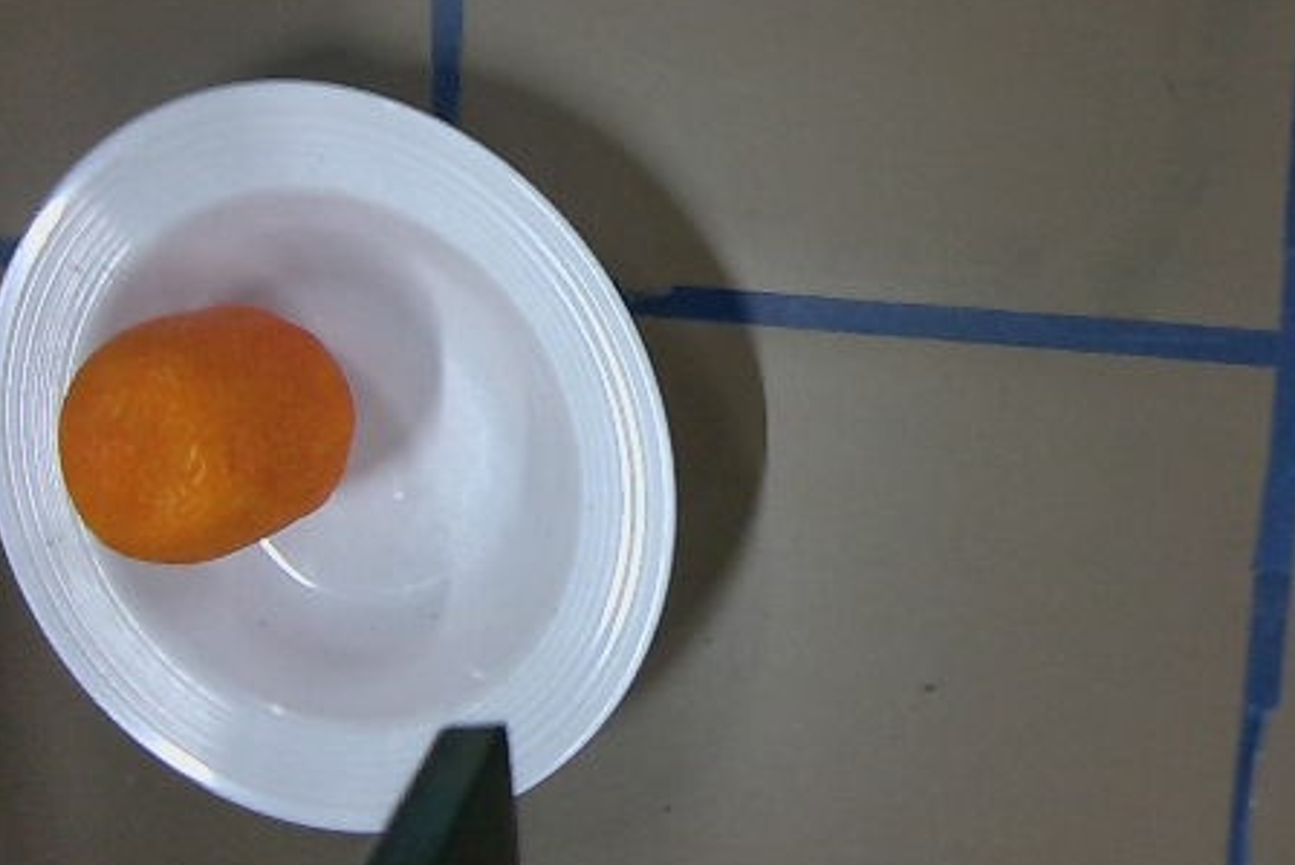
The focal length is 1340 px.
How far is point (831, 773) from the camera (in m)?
0.40
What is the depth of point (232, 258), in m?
0.40
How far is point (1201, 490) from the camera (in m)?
0.36
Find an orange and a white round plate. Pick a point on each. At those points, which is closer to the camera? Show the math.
Orange: pixel (209, 420), depth ~ 34.4 cm
White round plate: pixel (478, 580), depth ~ 40.6 cm
Depths: 34.4 < 40.6
Closer to the camera: orange
